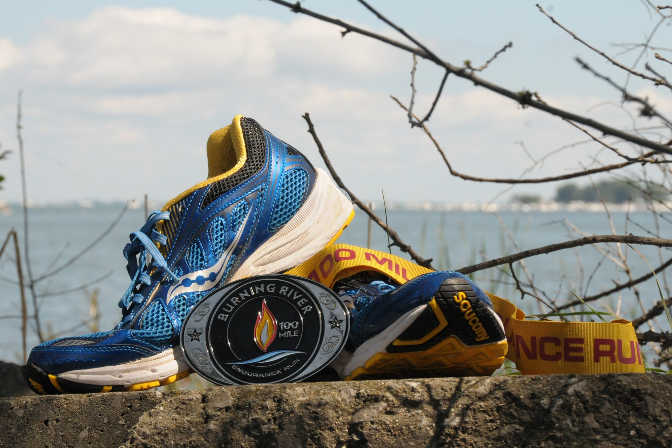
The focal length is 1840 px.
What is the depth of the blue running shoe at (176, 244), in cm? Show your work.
Edges: (262, 125), (39, 393)
Real size across the view ≈ 22.1 cm
Apparent size = √((262 − 39)² + (393 − 125)²) = 349 px
Depth = focal length × real size ÷ apparent size = 1840 × 22.1 ÷ 349 = 116.5 cm
